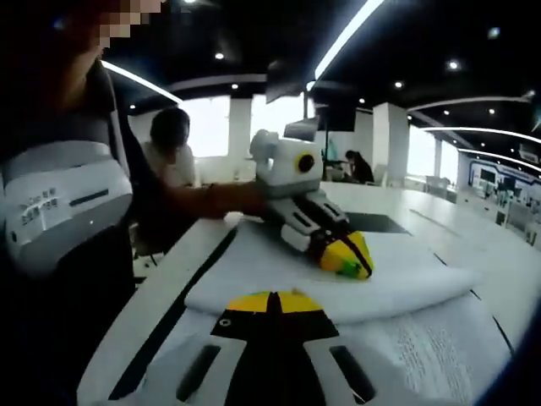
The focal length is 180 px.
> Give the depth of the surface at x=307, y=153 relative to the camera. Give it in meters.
0.197 m
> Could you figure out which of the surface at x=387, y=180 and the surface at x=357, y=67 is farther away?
the surface at x=387, y=180
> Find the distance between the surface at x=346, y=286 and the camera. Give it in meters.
0.140 m
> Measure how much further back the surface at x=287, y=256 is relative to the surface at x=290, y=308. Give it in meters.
0.103 m
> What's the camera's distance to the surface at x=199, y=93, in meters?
3.828 m
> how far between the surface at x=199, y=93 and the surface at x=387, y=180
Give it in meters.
5.391 m
